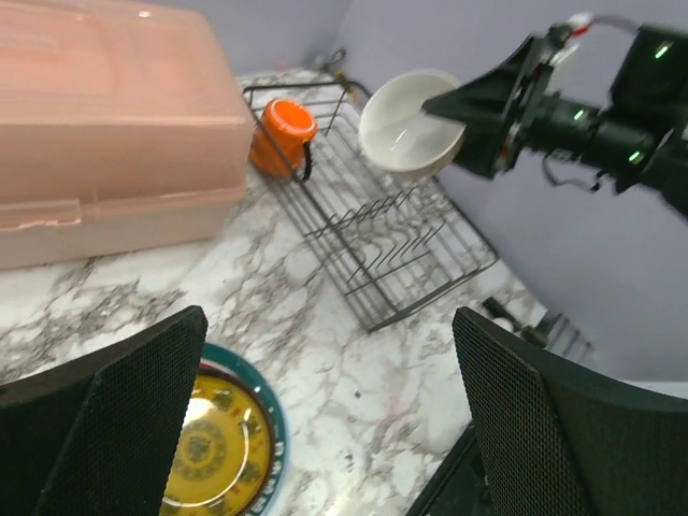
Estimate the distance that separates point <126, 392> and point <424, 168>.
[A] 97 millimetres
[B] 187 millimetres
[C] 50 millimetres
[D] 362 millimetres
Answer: D
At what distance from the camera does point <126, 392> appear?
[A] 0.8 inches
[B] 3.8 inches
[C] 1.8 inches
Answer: B
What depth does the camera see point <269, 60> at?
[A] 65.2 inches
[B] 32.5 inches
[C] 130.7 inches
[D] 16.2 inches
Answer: B
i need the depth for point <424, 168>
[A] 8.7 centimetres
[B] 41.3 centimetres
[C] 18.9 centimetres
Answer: B
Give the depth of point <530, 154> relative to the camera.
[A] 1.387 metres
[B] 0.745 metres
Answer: B
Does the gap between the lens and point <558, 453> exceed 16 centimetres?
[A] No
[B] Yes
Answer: A
